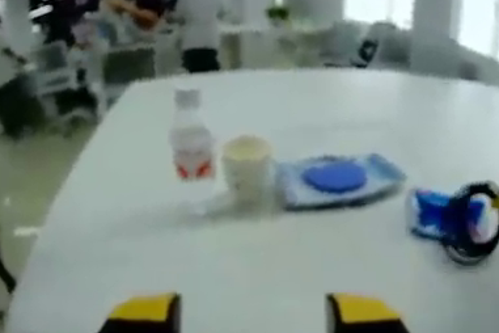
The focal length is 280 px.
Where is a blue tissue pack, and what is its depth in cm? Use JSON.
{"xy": [439, 215], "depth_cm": 33.6}
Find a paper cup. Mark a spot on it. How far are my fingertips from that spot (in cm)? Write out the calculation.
Where the fingertips would meet: pixel (244, 289), depth ~ 12.4 cm
Paper cup: pixel (248, 171), depth ~ 35.8 cm
Ahead = object depth - fingertip depth = 35.8 - 12.4 = 23.4 cm
Right of the fingertips ~ 0.0 cm
Down from the fingertips ~ -6.4 cm
Straight-line distance = sqrt(ahead**2 + right**2 + down**2) = sqrt(23.4**2 + 0.0**2 + (-6.4)**2) = 24.3 cm
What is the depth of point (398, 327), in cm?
7.8
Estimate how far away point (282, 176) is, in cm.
43.2
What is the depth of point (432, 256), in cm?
30.2
